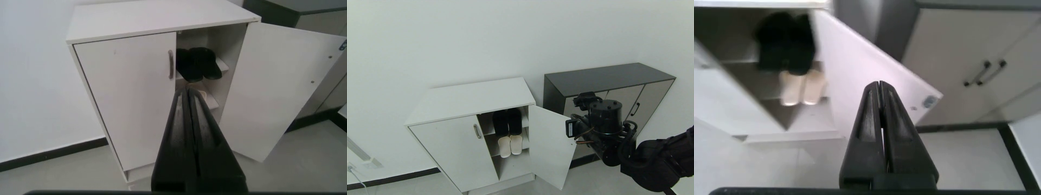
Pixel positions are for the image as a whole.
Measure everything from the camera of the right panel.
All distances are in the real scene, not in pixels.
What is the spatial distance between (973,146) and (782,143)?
1195mm

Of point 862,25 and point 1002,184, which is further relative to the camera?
point 1002,184

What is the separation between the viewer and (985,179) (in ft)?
3.50

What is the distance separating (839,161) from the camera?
102.5 cm

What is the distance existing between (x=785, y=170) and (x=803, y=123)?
293 millimetres

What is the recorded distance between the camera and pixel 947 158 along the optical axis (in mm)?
1101

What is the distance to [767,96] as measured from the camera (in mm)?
745

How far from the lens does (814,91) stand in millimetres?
767

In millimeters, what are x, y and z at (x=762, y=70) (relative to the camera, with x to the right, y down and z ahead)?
(-321, -83, 543)

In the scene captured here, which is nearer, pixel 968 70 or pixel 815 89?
pixel 968 70

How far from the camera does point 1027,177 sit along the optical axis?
1078 millimetres

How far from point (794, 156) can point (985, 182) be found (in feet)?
3.77

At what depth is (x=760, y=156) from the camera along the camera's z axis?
1.01 metres

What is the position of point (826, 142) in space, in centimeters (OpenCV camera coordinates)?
(-24.0, 27.3, 105.5)

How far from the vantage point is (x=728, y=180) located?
94.6cm

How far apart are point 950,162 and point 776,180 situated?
1024mm

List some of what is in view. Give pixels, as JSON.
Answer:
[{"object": "open door", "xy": [868, 70]}]

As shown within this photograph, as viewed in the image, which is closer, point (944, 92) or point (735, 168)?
point (944, 92)
